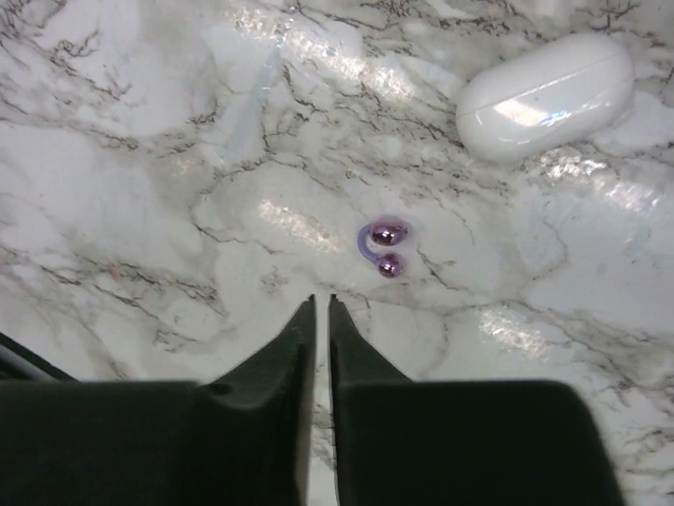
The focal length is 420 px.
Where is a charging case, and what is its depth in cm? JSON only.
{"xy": [560, 92], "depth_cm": 15.7}
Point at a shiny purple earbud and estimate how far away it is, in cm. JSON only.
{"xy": [387, 231], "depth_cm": 20.6}
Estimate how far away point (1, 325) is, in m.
0.29
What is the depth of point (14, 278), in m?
0.28
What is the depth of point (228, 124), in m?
0.21
